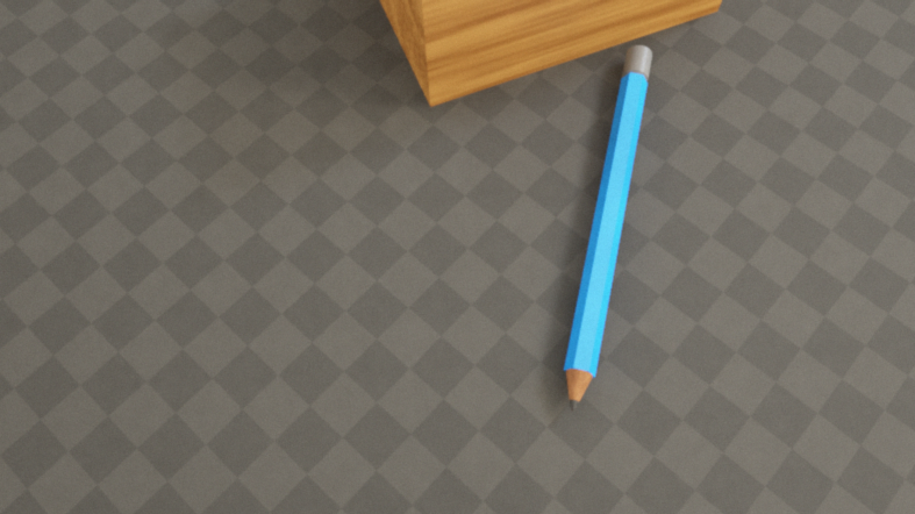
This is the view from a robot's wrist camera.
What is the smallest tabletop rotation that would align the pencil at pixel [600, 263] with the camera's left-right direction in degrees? approximately 76 deg
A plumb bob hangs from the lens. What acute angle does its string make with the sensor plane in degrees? approximately 64 deg
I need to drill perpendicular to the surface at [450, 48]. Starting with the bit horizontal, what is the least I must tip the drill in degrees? approximately 0 deg
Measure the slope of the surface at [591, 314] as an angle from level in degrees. approximately 0 deg
